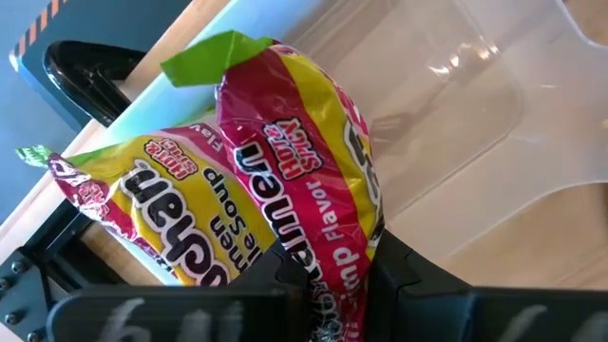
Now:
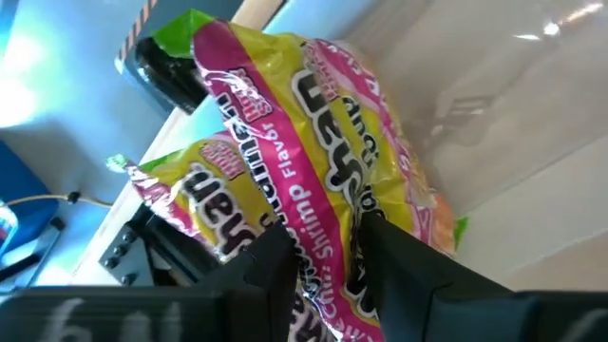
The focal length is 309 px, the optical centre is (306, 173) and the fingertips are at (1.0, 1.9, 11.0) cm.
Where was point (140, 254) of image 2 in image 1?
[34, 285]
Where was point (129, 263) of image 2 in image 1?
[18, 297]
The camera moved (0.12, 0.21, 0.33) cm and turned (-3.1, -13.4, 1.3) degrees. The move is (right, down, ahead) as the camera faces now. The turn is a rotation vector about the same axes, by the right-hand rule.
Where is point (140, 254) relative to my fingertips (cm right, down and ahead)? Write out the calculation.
Match in image 1: (34, 285)
Lens distortion: small
Without the rotation = (34, 285) rotated by (3.1, 13.4, -1.3) degrees = (147, 256)
Shift in x = 147 - 140 = 7 px, too small to triangulate
Estimated depth ≈ 23.8 cm
Right of the camera = (x - centre x) × depth / focal length = (140 - 306) × 23.8 / 309 = -12.8 cm
Down from the camera = (y - centre y) × depth / focal length = (254 - 173) × 23.8 / 309 = 6.2 cm
From the fingertips = (right, down, depth) - fingertips = (-12.8, 6.2, 23.8) - (1.0, 1.9, 11.0) = (-13.8, 4.3, 12.8) cm
Between the fingers? no
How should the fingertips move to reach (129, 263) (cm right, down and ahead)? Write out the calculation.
Match in image 1: (18, 297)
Lens distortion: small
Without the rotation = (18, 297) rotated by (3.1, 13.4, -1.3) degrees = (136, 265)
Shift in x = 136 - 129 = 7 px, too small to triangulate
Estimated depth ≈ 24.6 cm
Right of the camera = (x - centre x) × depth / focal length = (129 - 306) × 24.6 / 309 = -14.1 cm
Down from the camera = (y - centre y) × depth / focal length = (263 - 173) × 24.6 / 309 = 7.2 cm
From the fingertips = (right, down, depth) - fingertips = (-14.1, 7.2, 24.6) - (1.0, 1.9, 11.0) = (-15.1, 5.3, 13.6) cm
Between the fingers? no
